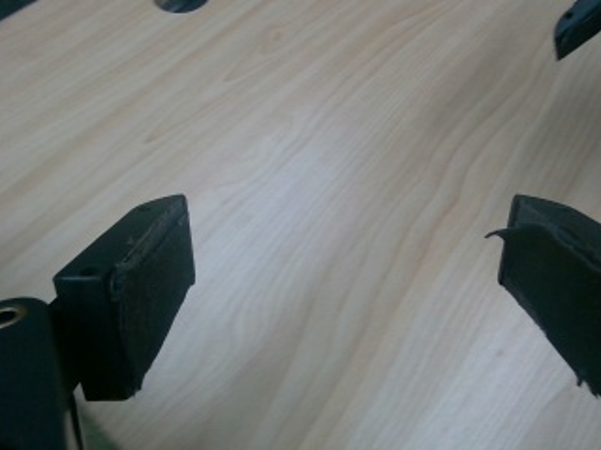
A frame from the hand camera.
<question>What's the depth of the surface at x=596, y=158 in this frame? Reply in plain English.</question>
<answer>The camera sees the surface at x=596, y=158 at a depth of 27.6 centimeters.</answer>
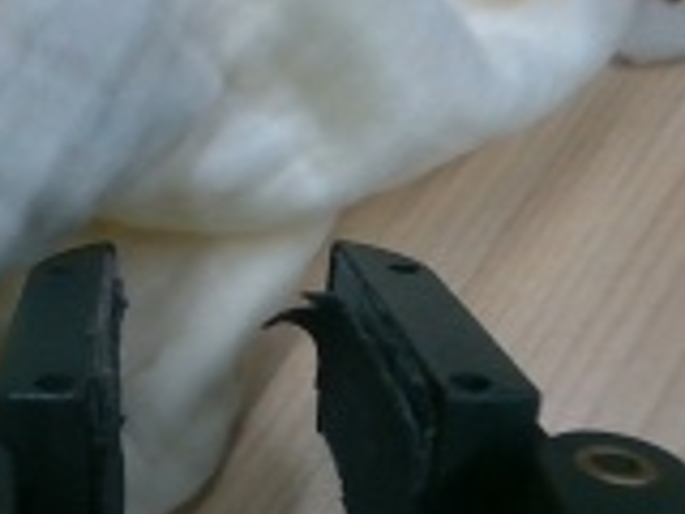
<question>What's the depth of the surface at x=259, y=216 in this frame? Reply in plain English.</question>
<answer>The camera sees the surface at x=259, y=216 at a depth of 10.2 centimeters.</answer>
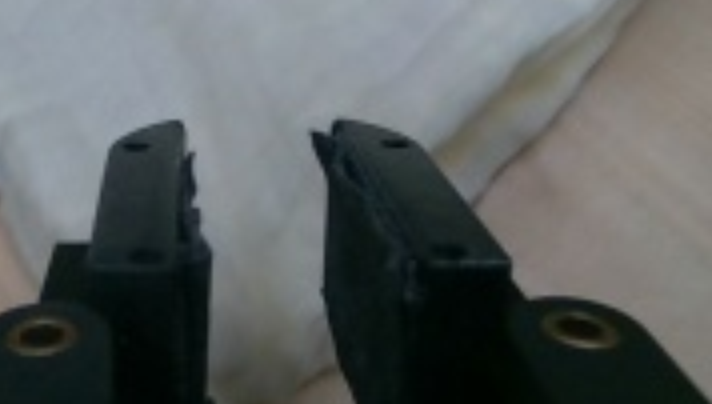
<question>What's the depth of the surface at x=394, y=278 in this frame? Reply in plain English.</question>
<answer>The camera sees the surface at x=394, y=278 at a depth of 7.7 centimeters.</answer>
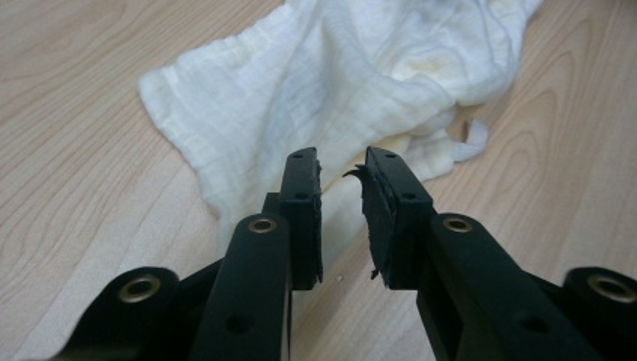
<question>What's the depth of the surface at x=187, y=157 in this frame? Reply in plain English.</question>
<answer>The camera sees the surface at x=187, y=157 at a depth of 15.7 centimeters.</answer>
